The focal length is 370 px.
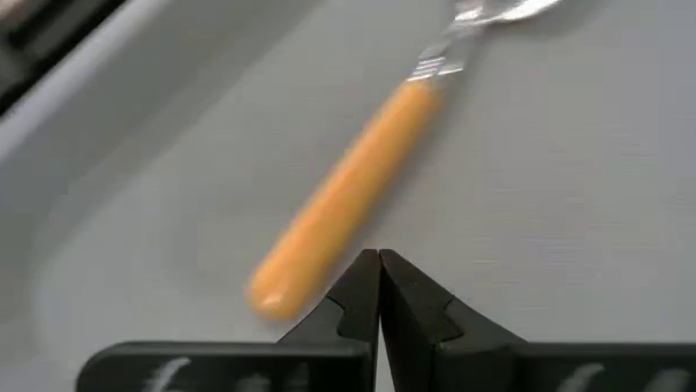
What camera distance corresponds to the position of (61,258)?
12.3 centimetres

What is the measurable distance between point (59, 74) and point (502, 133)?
0.140 m

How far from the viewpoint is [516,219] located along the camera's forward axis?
0.428 feet

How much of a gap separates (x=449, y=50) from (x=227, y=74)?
77 mm

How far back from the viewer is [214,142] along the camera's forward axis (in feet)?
0.417

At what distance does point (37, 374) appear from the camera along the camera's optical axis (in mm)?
120

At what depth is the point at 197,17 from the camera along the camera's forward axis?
11.7cm

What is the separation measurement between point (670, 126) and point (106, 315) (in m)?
0.208

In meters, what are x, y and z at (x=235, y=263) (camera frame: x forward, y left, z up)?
(0.127, 0.038, -0.023)

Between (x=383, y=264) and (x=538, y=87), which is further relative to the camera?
(x=538, y=87)

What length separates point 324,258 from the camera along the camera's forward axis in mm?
117

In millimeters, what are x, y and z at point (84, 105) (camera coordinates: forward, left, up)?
(112, 80, 27)

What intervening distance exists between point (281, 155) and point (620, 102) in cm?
12.2

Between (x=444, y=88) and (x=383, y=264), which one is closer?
(x=383, y=264)

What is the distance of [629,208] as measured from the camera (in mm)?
132

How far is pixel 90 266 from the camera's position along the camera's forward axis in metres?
0.124

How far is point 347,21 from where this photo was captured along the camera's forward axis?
0.129 meters

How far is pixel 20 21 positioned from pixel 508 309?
0.180m

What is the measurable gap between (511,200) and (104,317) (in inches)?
5.72

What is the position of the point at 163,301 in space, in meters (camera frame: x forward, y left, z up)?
(0.125, 0.063, -0.036)
